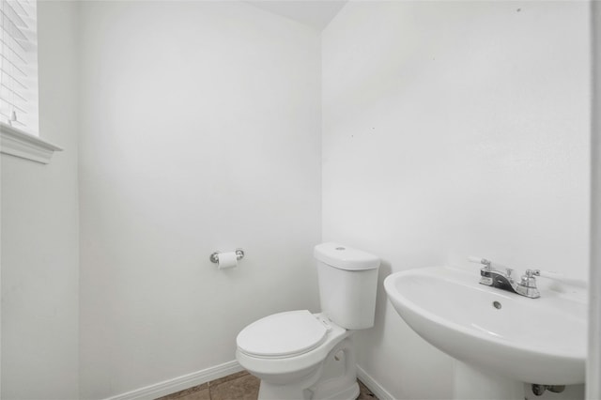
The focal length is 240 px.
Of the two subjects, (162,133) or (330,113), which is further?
(330,113)

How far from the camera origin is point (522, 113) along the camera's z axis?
2.51ft

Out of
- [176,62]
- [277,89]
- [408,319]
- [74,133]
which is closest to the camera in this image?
[408,319]

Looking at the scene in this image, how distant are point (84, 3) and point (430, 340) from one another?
6.47 ft

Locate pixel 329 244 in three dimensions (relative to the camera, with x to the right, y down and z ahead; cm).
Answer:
(17, 27, 145)

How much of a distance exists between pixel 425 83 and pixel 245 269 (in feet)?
4.53

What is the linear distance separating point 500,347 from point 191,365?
1529 millimetres

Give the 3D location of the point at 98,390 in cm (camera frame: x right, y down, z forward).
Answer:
(-102, 96, 121)

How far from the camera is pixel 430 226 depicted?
1.04 m

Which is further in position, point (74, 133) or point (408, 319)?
point (74, 133)

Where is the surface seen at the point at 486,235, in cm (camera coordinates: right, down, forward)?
(66, 13, 85)

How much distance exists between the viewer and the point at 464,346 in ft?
1.74

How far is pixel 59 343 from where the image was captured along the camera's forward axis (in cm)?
97

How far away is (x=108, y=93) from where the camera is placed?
120 cm

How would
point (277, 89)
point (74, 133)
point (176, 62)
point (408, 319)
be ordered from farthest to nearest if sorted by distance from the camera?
point (277, 89) → point (176, 62) → point (74, 133) → point (408, 319)

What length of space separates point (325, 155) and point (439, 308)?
118 centimetres

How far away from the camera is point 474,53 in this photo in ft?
2.91

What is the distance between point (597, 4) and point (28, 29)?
1447 mm

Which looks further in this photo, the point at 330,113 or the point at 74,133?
the point at 330,113

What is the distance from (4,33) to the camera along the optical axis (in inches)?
30.9

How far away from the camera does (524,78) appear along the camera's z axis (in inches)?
29.9

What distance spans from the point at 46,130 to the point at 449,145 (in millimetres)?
1555

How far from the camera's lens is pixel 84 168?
3.83 ft
